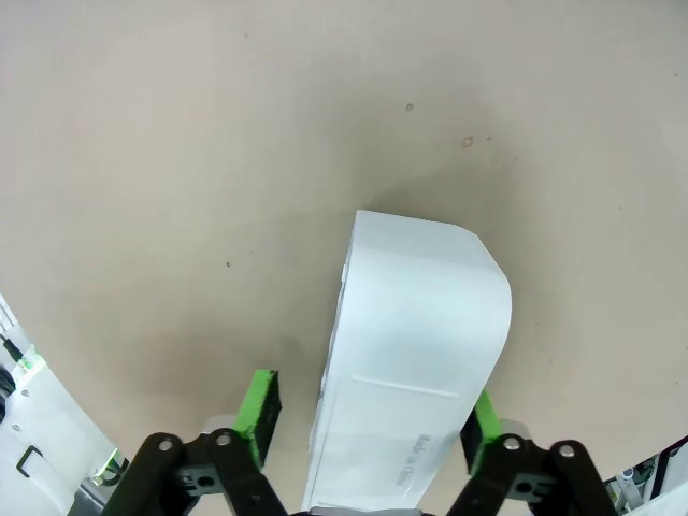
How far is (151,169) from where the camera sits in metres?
0.15

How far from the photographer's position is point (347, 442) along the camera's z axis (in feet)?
0.37

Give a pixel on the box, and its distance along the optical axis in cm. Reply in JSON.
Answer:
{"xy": [413, 345], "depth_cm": 10.3}

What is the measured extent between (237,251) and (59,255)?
0.11 metres

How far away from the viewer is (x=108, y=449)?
35.3 centimetres

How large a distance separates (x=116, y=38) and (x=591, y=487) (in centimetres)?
23.0

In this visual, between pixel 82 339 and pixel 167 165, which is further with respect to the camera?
pixel 82 339

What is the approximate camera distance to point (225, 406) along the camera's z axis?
0.681 feet

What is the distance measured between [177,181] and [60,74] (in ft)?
0.28

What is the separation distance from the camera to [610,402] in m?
0.20

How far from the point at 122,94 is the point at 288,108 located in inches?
3.02

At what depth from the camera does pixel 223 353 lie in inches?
7.49

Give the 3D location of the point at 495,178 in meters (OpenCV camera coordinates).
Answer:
(0.061, -0.035, 0.147)

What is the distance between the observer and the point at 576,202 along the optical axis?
0.486ft

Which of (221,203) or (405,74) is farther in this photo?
(221,203)

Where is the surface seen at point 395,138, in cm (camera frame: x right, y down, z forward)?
(1.9, -4.9, 14.3)

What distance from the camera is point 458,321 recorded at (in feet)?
0.33
